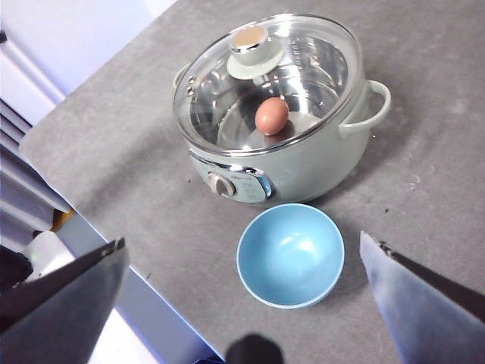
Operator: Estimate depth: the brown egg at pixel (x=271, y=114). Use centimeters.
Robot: 45.3 cm.
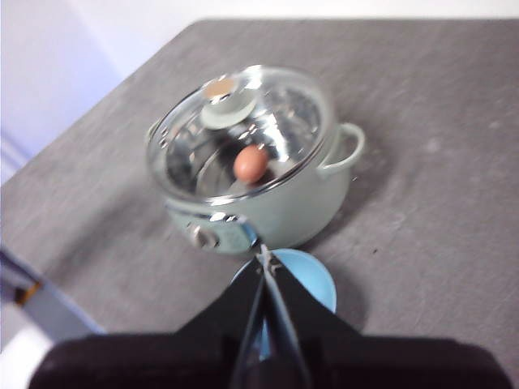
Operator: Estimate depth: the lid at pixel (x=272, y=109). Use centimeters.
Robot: 50.7 cm.
